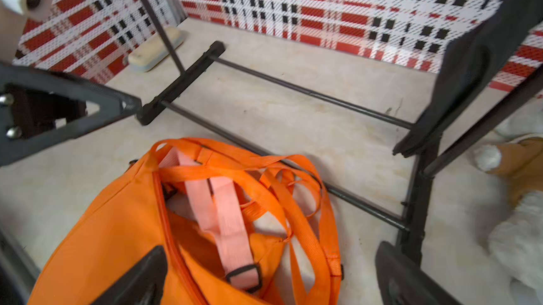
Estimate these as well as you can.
Laterally, the orange bag seen at (x=127, y=224) lies away from the gripper tips by 18.5 cm left.
The remaining forward travel before the fingers are even with the orange bag seen at (x=127, y=224) is 13.7 cm.
